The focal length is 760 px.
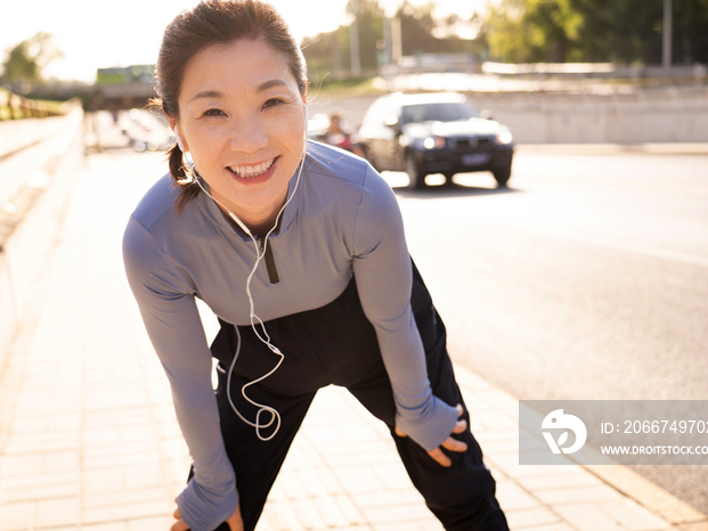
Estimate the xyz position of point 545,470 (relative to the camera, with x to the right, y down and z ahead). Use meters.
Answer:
(0.82, 0.87, 3.28)

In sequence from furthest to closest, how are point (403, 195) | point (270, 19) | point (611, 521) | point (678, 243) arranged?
point (403, 195) > point (678, 243) > point (611, 521) > point (270, 19)

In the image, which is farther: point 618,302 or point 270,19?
point 618,302

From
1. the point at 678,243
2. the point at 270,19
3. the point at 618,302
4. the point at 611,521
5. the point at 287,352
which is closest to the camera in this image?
the point at 270,19

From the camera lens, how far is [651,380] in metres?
4.44

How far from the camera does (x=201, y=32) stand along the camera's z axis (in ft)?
5.82

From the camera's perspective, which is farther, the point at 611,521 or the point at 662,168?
the point at 662,168

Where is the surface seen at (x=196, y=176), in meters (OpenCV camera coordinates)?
(-0.42, -0.24, 2.04)

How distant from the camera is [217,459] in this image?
85.6 inches

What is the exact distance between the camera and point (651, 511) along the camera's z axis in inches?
115

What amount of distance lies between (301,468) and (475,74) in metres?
60.4

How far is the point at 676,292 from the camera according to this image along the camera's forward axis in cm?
622

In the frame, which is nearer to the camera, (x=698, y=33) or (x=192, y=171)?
(x=192, y=171)

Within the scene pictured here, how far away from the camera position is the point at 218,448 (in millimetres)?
2184

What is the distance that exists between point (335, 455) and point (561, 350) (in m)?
2.17

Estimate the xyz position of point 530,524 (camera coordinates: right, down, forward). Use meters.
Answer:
(0.65, 0.96, 2.84)

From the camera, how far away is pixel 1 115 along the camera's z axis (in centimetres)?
872

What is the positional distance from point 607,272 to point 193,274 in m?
5.76

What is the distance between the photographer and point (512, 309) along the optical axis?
6172 mm

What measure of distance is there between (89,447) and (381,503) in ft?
5.00

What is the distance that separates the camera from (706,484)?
326 centimetres

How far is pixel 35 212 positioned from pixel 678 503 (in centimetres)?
671

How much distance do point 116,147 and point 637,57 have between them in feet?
140
